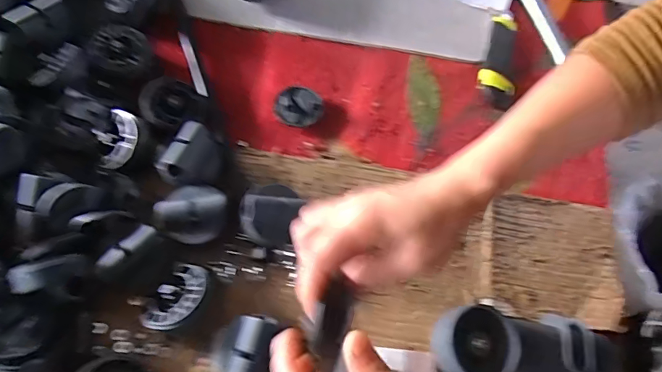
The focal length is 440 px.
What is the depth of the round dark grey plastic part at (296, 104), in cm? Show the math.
Edge pixels: (273, 107), (324, 106)
True size: about 6.0 cm
Size in the image = sqrt((324 - 273)^2 + (107 - 106)^2) = 51 px
Depth = focal length * true size / size in the image = 440 * 6.0 / 51 = 51.8 cm
